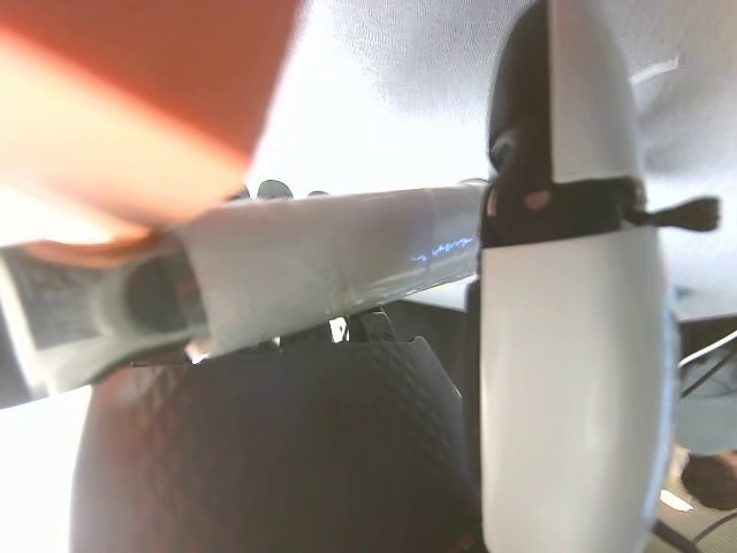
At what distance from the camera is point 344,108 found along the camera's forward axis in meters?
0.184

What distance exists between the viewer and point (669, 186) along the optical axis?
0.597 feet

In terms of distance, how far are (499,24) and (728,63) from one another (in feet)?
0.246

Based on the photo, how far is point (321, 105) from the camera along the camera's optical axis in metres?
0.184

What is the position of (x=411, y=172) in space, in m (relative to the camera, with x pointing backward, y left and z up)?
(-0.233, -0.026, 0.079)

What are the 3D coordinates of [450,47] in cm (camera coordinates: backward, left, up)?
(-13.4, -3.0, 9.4)

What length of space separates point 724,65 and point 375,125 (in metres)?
0.140

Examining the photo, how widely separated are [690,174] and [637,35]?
0.312ft

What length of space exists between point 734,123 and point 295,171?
9.48 inches

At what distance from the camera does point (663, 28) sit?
0.342ft

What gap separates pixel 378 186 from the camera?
26.5 centimetres

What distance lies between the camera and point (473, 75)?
0.145 metres

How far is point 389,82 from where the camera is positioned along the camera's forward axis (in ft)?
0.521

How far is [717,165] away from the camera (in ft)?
0.513

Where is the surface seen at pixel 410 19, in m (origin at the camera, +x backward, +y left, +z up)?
(-0.126, -0.014, 0.099)

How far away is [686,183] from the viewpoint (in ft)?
0.578
